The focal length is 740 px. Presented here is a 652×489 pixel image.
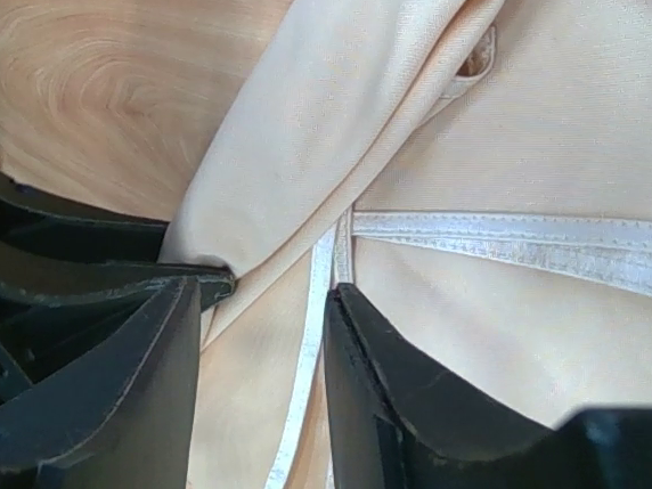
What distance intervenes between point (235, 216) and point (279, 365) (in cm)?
6.0

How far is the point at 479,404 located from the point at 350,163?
0.15 metres

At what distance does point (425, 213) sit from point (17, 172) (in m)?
0.25

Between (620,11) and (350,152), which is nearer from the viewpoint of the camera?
(620,11)

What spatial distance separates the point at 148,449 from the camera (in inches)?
3.20

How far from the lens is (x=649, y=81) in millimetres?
185

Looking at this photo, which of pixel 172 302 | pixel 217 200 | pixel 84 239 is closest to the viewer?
pixel 172 302

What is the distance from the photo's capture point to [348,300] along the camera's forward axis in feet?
0.43

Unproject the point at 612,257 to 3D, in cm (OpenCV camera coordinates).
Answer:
(7.4, 0.3, 19.8)

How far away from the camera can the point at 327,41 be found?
9.00 inches

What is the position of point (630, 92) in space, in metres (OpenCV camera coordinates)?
(0.075, -0.038, 0.188)

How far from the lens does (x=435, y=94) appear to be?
21.1 centimetres

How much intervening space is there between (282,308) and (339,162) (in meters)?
0.07

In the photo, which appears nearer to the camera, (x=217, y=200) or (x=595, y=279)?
(x=595, y=279)

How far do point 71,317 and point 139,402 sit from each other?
14.4 centimetres

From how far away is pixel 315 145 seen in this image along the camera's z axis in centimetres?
23.9

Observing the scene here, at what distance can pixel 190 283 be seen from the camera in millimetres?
140

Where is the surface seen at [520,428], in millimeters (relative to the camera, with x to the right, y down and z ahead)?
(19, 18, 77)

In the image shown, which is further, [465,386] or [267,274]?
[267,274]

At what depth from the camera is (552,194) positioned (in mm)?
206

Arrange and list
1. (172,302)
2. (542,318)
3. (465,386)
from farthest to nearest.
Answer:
(542,318)
(172,302)
(465,386)

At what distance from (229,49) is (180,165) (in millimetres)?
54

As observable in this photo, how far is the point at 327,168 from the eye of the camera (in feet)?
0.78
